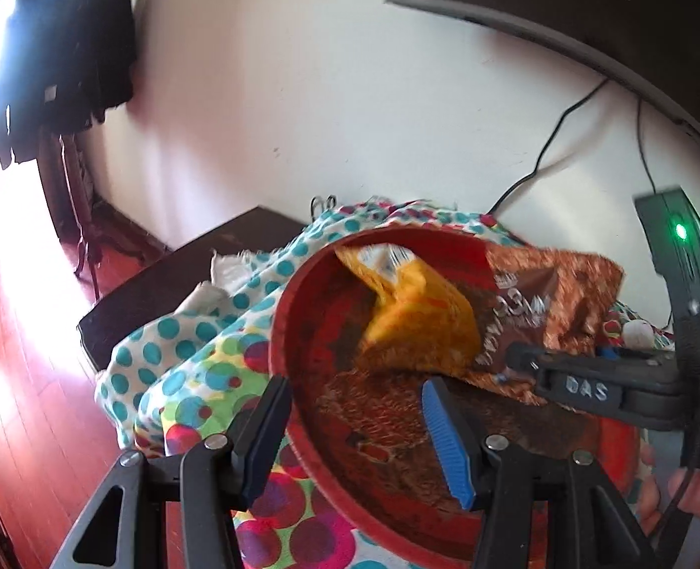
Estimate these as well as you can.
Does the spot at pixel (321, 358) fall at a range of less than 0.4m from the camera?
yes

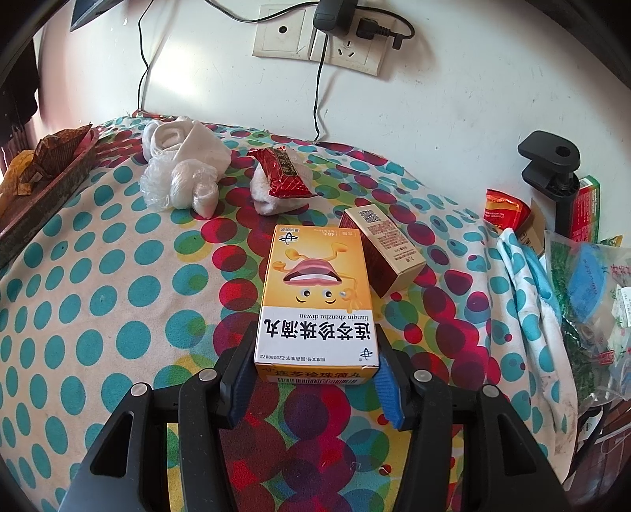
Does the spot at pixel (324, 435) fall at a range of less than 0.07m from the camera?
no

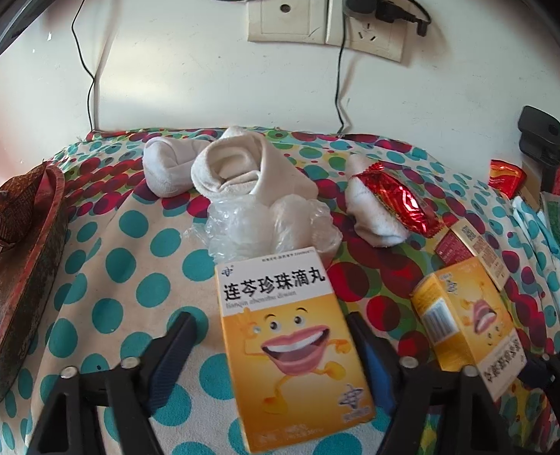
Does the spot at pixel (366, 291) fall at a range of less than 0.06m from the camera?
no

